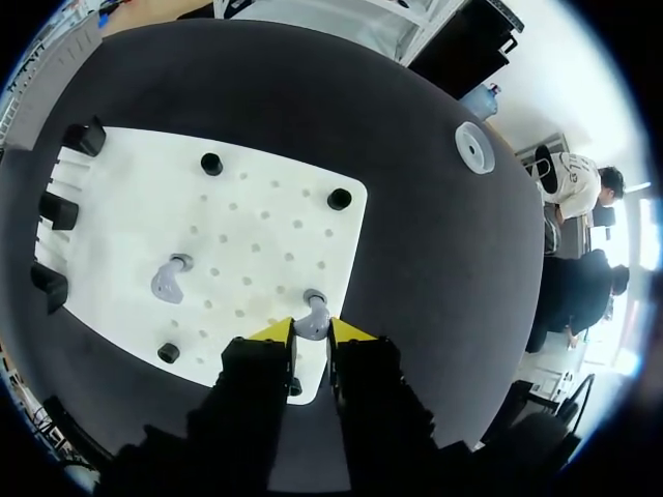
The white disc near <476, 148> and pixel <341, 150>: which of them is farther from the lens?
the white disc near <476, 148>
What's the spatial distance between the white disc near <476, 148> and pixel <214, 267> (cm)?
27.9 cm
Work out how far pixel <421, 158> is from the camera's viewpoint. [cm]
16.5 cm
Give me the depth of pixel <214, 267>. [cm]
11.7 cm
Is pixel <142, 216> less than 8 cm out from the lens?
no
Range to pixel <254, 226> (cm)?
12.4 cm
